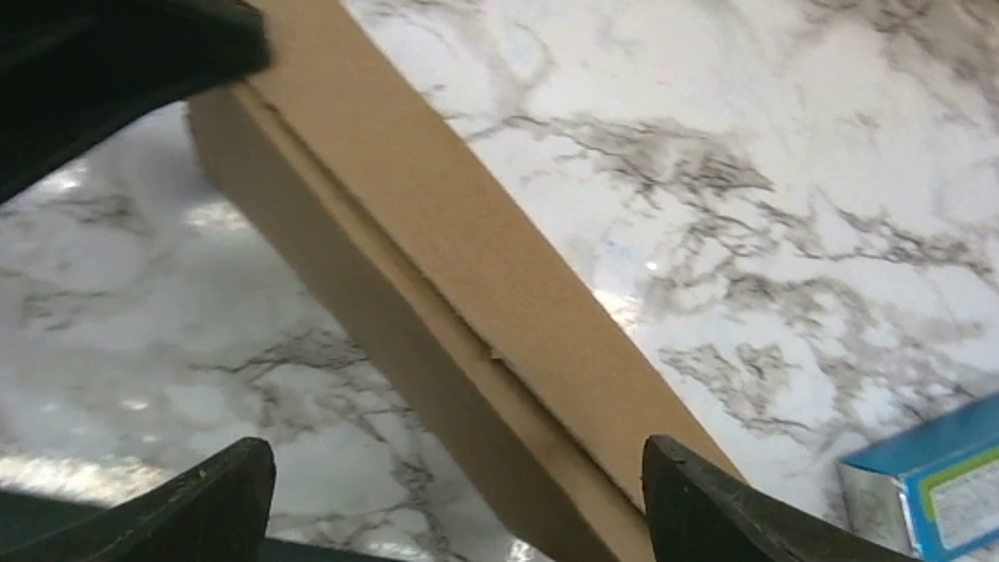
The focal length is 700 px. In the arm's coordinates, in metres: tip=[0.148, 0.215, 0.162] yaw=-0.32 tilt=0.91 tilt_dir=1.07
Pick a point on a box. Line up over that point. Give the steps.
Box: pixel (955, 482)
Going straight down, the gripper lands at: (390, 417)
Offset right in the image ≈ 0.255 m
Offset up in the image ≈ -0.036 m
Image right, in the arm's axes = (cos(yaw), sin(yaw)) = (cos(-0.32), sin(-0.32)) = (0.949, -0.315)
Image up, in the arm's axes = (-sin(yaw), cos(yaw)) = (0.315, 0.949)
Move = offset right × image right + offset up × image up = 0.255 × (0.949, -0.315) + (-0.036) × (0.315, 0.949) = (0.231, -0.114) m
Target = tip + move = (0.148, 0.215) + (0.231, -0.114) = (0.379, 0.101) m
Distance to move = √(0.231² + (-0.114)²) = 0.258 m
Lined up already (within 0.02 m)? 0.258 ≥ 0.02, so no
